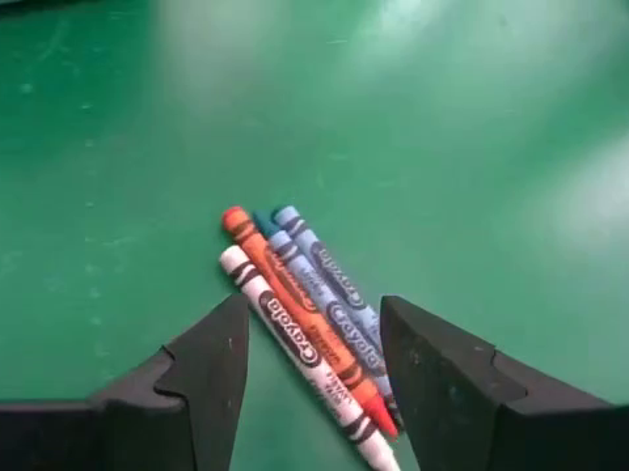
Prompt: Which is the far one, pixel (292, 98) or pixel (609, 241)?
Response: pixel (609, 241)

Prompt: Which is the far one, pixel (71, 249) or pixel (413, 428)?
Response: pixel (71, 249)

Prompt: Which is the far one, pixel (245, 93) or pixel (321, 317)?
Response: pixel (245, 93)

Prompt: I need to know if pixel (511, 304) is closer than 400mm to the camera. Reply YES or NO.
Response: YES

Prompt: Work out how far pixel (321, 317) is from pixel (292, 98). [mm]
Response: approx. 108mm

